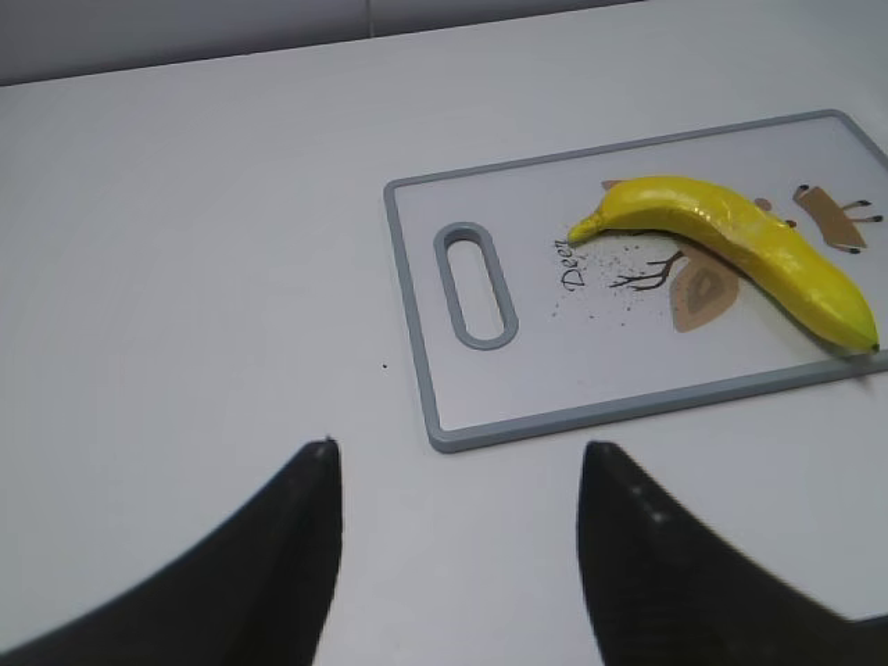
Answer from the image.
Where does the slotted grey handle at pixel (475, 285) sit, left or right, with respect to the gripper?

Right.

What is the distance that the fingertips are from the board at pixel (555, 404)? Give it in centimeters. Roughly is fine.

27 cm.

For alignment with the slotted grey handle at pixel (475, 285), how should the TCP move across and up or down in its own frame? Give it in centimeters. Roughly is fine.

Right by 1 cm, down by 7 cm.

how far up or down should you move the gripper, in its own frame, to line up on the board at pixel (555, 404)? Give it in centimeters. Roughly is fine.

Down by 11 cm.

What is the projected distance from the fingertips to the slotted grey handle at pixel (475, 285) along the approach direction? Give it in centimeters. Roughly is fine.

32 cm.

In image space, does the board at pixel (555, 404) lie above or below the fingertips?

Above.

